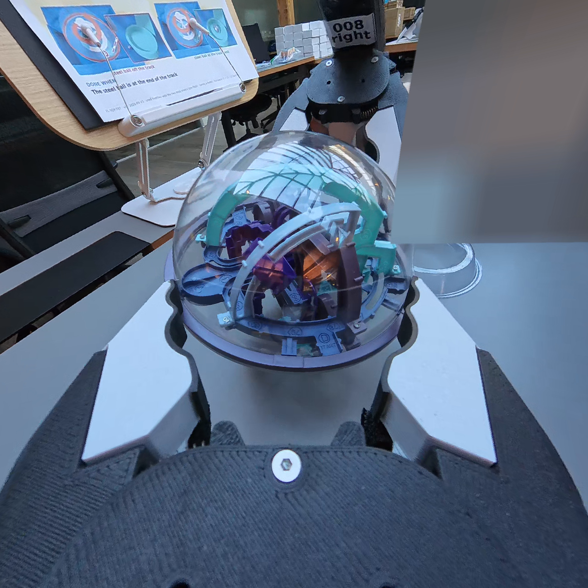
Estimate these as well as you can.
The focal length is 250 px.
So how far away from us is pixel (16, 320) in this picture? 28.2 cm
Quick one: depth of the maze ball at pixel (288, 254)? 11.4 cm
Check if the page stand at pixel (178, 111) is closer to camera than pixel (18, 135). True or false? true
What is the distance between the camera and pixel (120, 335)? 8.8 cm
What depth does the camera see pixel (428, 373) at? 7.4 cm
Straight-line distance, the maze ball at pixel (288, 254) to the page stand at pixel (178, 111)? 33.2 cm
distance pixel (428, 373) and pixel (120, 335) 10.4 cm
